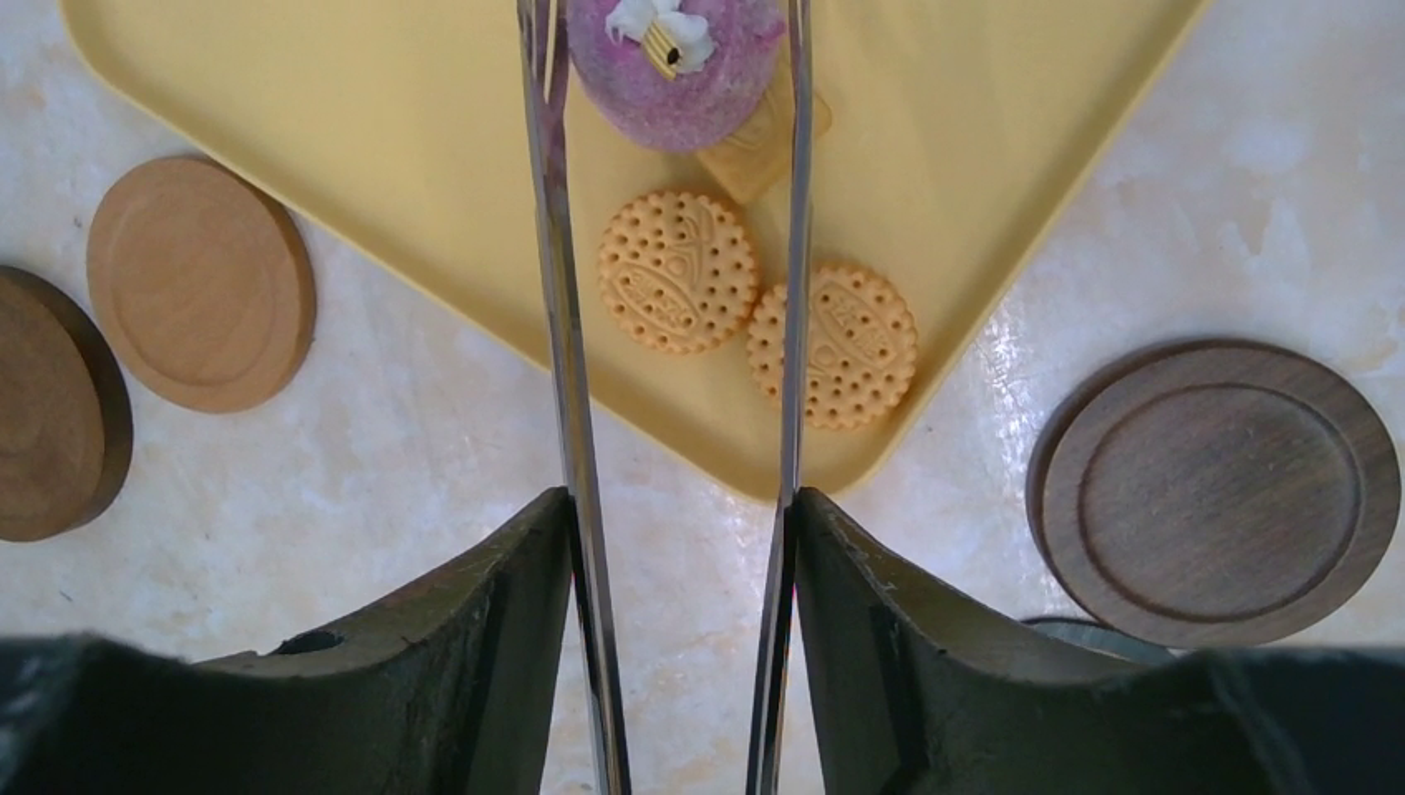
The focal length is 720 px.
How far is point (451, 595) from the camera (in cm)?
8.8
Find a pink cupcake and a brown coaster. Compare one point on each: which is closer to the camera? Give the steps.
Pink cupcake: at (670, 57), depth: about 15.4 cm
Brown coaster: at (197, 255), depth: about 24.7 cm
Compare the depths: 15.4 < 24.7
Closer: pink cupcake
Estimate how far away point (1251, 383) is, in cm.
18.8
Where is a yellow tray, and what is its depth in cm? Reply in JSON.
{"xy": [348, 100], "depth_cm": 22.8}
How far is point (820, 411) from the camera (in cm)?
20.7
